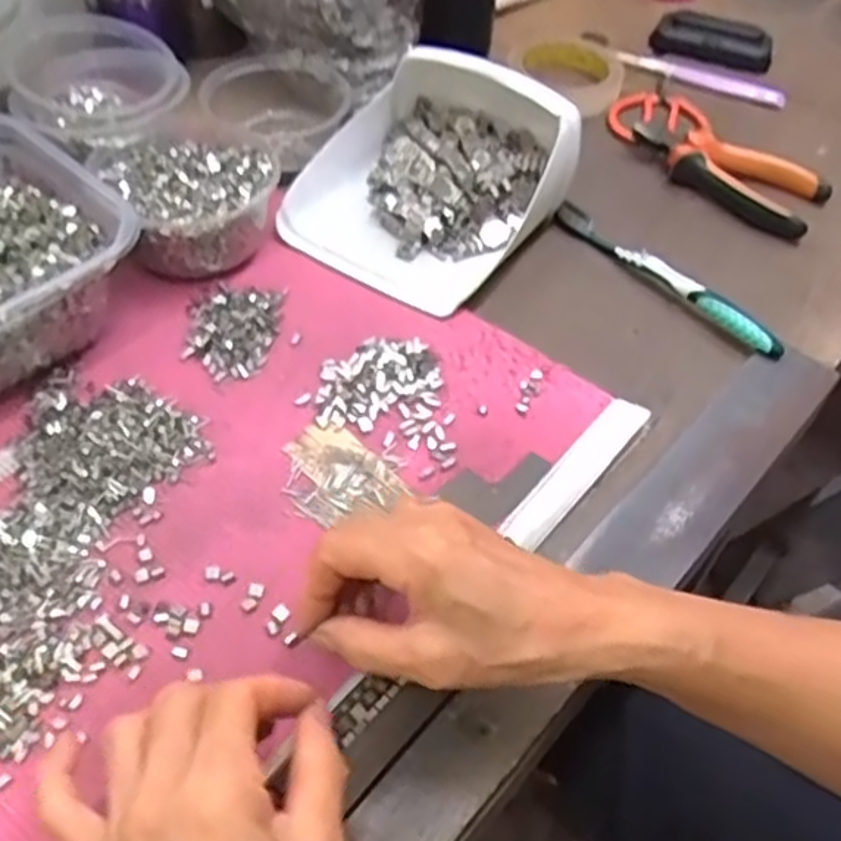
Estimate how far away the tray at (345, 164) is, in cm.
58.3
